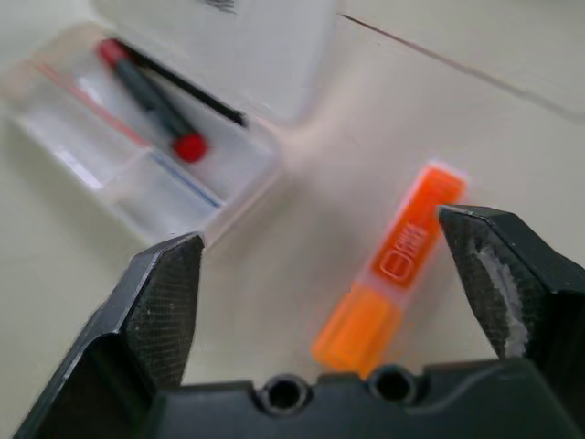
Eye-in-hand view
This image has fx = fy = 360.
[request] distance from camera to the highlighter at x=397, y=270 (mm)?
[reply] I'd say 159 mm.
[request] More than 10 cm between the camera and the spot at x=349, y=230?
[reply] Yes
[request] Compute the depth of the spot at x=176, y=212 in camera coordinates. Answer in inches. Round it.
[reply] I'd say 7 in.
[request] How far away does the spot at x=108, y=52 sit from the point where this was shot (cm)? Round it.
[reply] Close to 23 cm.
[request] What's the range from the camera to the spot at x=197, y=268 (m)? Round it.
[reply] Approximately 0.10 m.
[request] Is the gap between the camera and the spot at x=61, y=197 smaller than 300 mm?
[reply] Yes
